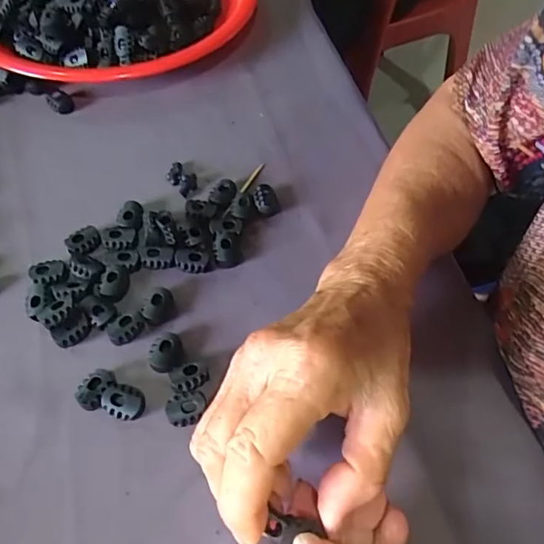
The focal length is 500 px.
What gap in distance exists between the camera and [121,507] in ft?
0.81

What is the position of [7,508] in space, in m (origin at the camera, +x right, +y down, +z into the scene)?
(-0.130, 0.117, 0.242)

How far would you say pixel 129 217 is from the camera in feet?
1.08

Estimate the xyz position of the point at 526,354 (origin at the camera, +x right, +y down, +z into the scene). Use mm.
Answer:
(130, 42, 261)

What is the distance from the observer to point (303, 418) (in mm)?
181

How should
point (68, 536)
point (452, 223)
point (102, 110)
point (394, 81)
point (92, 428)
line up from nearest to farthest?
point (68, 536), point (92, 428), point (452, 223), point (102, 110), point (394, 81)

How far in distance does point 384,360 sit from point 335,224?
0.15m

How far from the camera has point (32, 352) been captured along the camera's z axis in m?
0.28

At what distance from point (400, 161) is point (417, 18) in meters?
0.59

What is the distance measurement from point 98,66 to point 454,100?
260 mm

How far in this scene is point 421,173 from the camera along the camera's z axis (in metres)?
0.30

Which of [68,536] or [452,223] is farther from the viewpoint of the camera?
[452,223]

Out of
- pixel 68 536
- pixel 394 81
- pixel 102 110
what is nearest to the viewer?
pixel 68 536

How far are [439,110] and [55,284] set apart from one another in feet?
0.87

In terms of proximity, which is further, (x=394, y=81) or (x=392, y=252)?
(x=394, y=81)

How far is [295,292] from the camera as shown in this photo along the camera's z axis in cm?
31.2

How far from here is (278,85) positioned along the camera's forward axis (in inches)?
16.04

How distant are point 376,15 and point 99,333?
60.3 centimetres

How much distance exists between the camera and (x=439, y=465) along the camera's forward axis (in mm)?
264

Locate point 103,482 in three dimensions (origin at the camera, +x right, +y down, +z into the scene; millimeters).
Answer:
(-86, 107, 252)

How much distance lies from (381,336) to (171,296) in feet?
0.46

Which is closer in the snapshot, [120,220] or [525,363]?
[525,363]

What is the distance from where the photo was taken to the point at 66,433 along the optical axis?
261 mm
